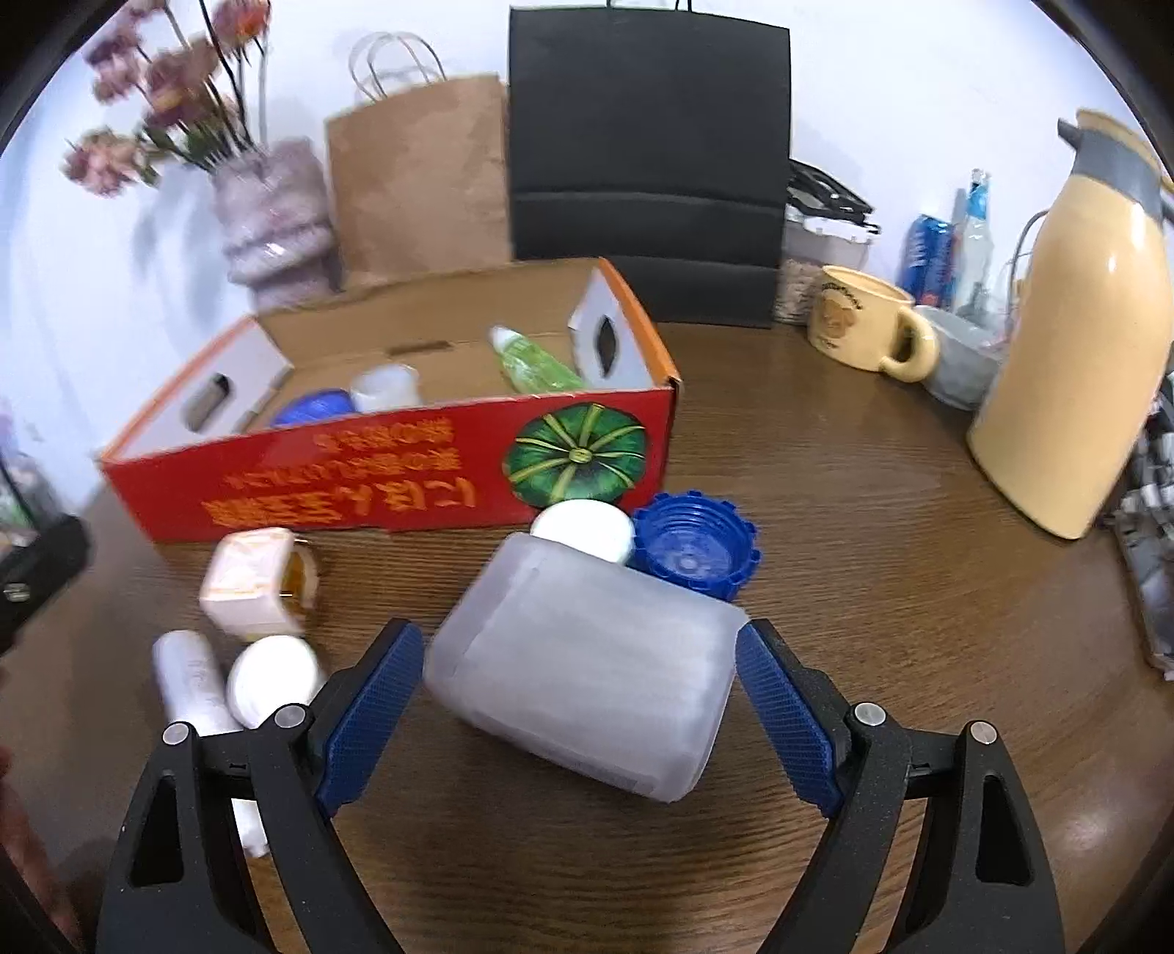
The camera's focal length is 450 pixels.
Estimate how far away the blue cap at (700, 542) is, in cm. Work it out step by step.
Actual size ≈ 5.3 cm
Edge pixels: (633, 520), (759, 562)
Apparent size = √((759 - 633)² + (562 - 520)²) = 133 px
Distance from the camera = focal length · actual size / apparent size = 450 · 5.3 / 133 = 17.9 cm
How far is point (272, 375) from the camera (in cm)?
32.4
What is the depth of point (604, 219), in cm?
34.0
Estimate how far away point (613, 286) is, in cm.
27.4
